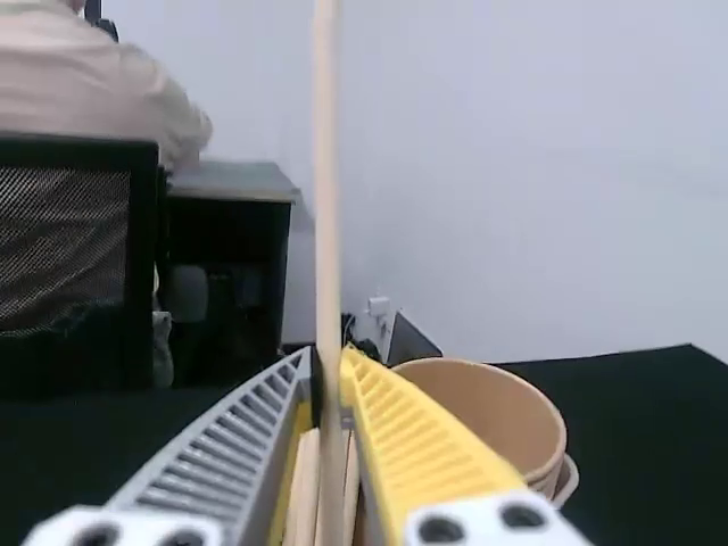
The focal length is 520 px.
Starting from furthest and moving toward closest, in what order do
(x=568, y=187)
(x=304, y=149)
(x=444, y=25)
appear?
1. (x=304, y=149)
2. (x=444, y=25)
3. (x=568, y=187)

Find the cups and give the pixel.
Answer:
(501, 415)

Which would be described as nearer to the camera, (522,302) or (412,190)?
(522,302)

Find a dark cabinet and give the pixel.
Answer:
[229, 274]

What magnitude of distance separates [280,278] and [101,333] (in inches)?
37.50

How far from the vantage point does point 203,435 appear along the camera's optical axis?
0.093 metres

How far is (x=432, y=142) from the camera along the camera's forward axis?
1190mm

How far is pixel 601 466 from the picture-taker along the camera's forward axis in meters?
0.426

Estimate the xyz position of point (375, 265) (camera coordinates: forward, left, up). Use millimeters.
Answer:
(1510, -71, 2)

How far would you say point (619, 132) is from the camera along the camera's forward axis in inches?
29.32

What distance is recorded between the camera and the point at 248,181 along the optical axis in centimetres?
153.0

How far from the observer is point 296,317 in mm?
1717

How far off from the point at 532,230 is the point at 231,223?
0.944 metres

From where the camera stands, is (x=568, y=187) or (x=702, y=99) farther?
(x=568, y=187)

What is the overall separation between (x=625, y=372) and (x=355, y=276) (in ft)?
3.645

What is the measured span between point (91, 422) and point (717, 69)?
2.518ft

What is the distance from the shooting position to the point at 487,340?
1.069 meters

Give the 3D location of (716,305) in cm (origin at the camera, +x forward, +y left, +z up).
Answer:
(64.7, -45.5, -4.9)

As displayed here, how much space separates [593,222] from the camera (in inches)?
31.42
